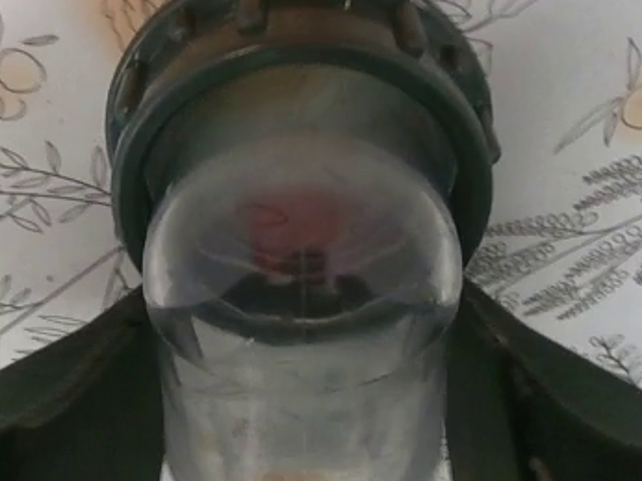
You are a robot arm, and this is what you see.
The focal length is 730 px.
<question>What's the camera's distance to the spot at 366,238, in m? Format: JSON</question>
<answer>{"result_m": 0.107}</answer>
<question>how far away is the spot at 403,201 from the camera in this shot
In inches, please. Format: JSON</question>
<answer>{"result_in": 4.2}</answer>
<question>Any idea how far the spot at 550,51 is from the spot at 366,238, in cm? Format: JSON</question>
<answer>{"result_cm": 4.8}</answer>
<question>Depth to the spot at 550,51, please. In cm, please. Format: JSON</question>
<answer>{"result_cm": 12.2}</answer>
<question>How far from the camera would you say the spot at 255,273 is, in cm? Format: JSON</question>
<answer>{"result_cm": 10.7}</answer>
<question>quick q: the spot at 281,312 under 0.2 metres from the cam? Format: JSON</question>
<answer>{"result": true}</answer>
